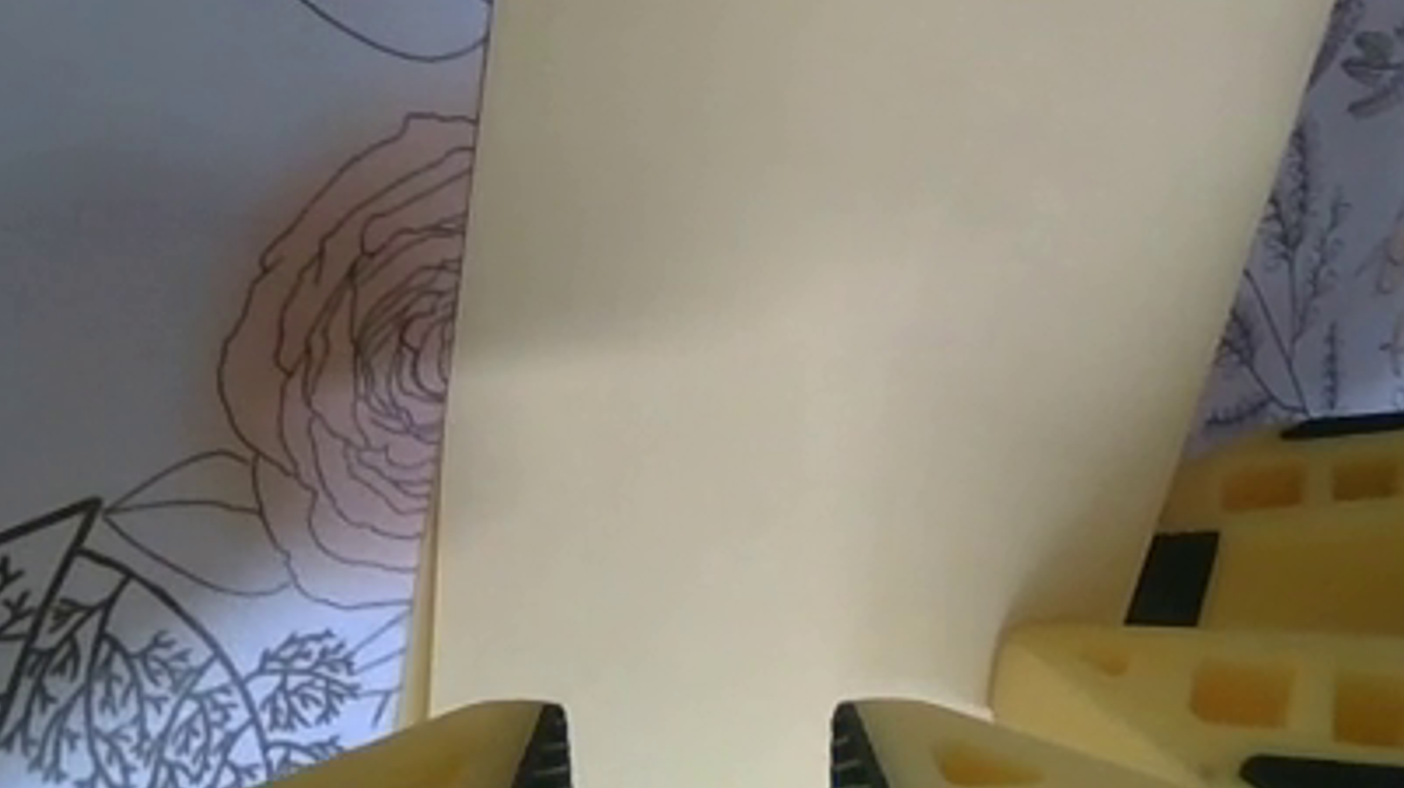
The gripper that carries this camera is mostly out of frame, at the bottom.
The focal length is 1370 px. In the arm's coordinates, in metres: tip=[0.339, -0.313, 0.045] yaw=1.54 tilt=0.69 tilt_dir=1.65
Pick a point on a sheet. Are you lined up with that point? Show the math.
Sheet: pixel (912, 190)
Where the gripper would land, going straight down: (486, 574)
Error right in the picture ~ 0.047 m
Error up in the picture ~ 0.024 m
Picture right, in the arm's axes = (cos(yaw), sin(yaw)) = (cos(1.54), sin(1.54)) = (0.031, 1.000)
Picture up, in the arm's axes = (-sin(yaw), cos(yaw)) = (-1.000, 0.031)
Move = error right * picture right + error up * picture up = 0.047 * (0.031, 1.000) + 0.024 * (-1.000, 0.031) = (-0.023, 0.048) m
Target = tip + move = (0.339, -0.313) + (-0.023, 0.048) = (0.316, -0.265) m
Length of the move = sqrt((-0.023)**2 + 0.048**2) = 0.053 m
Lined up (within 0.02 m)? 0.053 >= 0.02, so no
